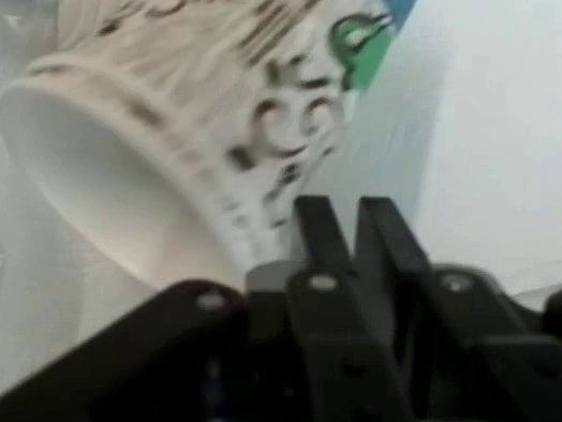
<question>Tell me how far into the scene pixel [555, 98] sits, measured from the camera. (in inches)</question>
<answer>13.2 inches</answer>
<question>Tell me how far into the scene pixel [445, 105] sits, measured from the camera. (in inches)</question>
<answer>12.7 inches</answer>
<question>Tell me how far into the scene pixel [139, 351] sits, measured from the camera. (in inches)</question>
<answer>4.2 inches</answer>
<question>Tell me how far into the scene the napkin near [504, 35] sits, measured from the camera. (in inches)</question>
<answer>12.6 inches</answer>
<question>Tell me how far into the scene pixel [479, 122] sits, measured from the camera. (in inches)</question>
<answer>13.0 inches</answer>
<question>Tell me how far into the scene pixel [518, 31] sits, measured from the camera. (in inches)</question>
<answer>12.6 inches</answer>
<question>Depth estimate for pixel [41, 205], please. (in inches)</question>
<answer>11.4 inches</answer>
